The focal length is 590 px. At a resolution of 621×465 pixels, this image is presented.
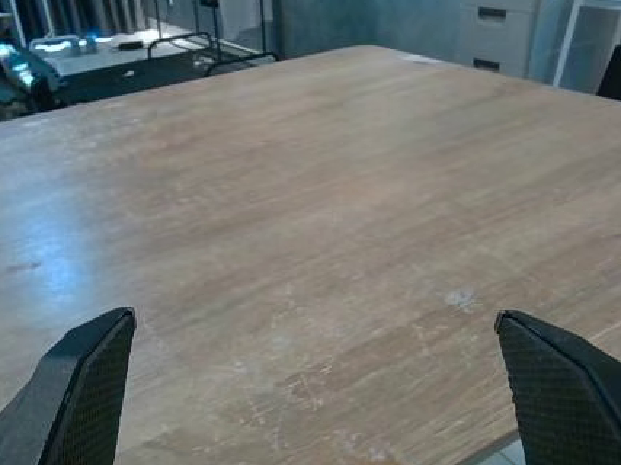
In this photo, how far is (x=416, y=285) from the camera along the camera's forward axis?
1.147ft

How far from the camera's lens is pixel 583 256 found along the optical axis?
379 millimetres

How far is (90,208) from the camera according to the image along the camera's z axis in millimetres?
464

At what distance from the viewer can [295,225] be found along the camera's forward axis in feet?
1.38

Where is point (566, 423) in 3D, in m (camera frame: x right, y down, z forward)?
(0.037, 0.028, 0.088)

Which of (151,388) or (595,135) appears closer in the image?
(151,388)

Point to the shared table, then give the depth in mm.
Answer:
(265, 243), 401 mm

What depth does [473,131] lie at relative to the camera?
23.01 inches

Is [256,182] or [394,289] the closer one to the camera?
[394,289]

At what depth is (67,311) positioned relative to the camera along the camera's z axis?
334 mm

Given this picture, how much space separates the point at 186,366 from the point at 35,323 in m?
0.10

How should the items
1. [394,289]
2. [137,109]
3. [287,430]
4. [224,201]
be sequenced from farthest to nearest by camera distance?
[137,109], [224,201], [394,289], [287,430]

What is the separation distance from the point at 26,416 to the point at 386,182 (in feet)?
1.41

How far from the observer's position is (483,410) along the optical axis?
0.26 metres

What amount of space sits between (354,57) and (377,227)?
56.1 centimetres

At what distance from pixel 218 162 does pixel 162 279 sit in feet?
0.66

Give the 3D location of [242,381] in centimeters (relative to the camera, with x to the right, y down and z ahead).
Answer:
(-3.3, 7.1, 27.8)

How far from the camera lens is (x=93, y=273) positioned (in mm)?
370
